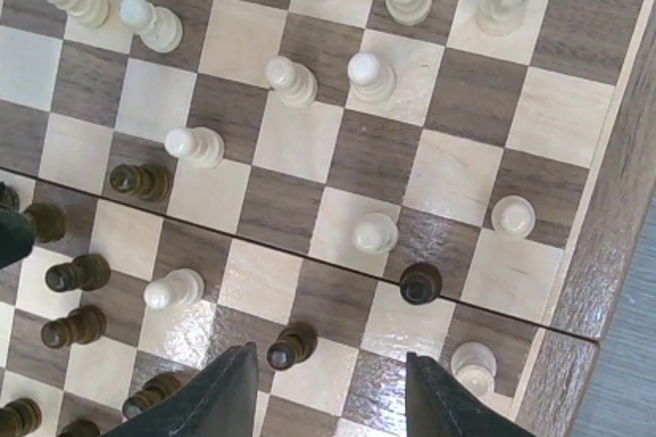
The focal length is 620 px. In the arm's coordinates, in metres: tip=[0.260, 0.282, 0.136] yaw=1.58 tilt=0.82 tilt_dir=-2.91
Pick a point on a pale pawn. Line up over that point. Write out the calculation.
Pale pawn: pixel (88, 5)
Spot straight below the gripper: (388, 321)
Error right in the picture: about -0.115 m
Error up in the picture: about 0.121 m
Picture right, in the arm's axes = (cos(yaw), sin(yaw)) = (cos(1.58), sin(1.58)) = (-0.009, 1.000)
Picture up, in the arm's axes = (-sin(yaw), cos(yaw)) = (-1.000, -0.009)
Move = error right * picture right + error up * picture up = -0.115 * (-0.009, 1.000) + 0.121 * (-1.000, -0.009) = (-0.120, -0.116) m
New position = tip + move = (0.260, 0.282) + (-0.120, -0.116) = (0.140, 0.166) m
Length of the move = sqrt((-0.120)^2 + (-0.116)^2) = 0.167 m
Lined up before the move (within 0.02 m)? 0.167 >= 0.02, so no
